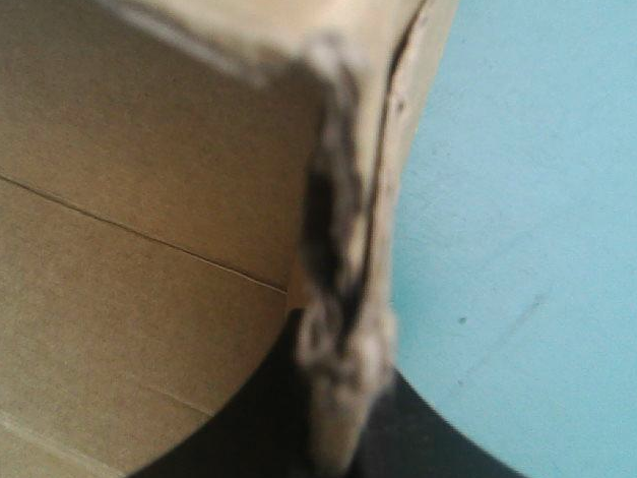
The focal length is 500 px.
> Is the gap between the camera and pixel x=635, y=245 smaller than 43 cm? True or false?
true
> What's the length of the vector from pixel x=608, y=312 to pixel x=519, y=316? Reply in plain English.
It comes to 4.5 cm.
> Range to pixel x=454, y=153? Reply in plain English.
Roughly 26.8 cm.
